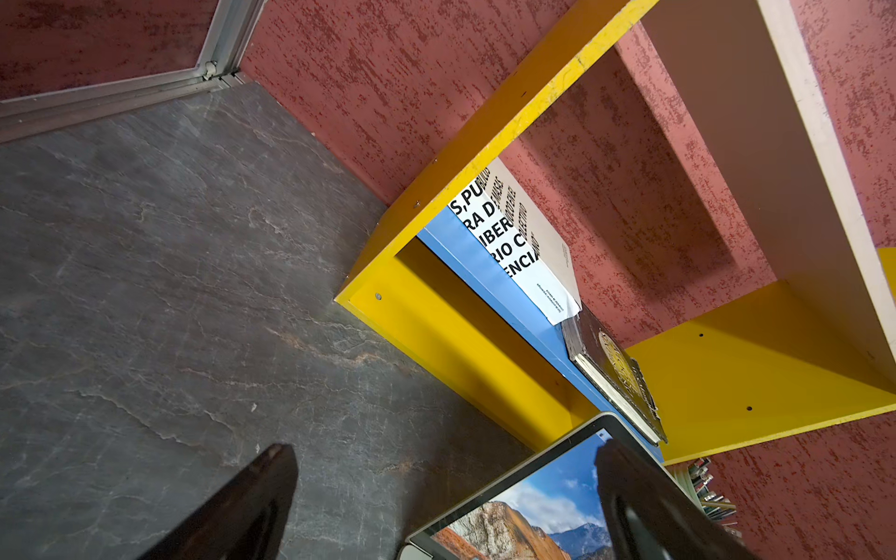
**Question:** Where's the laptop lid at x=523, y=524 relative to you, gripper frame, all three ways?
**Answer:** right 7 cm; down 20 cm; forward 9 cm

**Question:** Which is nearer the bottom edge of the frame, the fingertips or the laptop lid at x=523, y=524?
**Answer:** the laptop lid at x=523, y=524

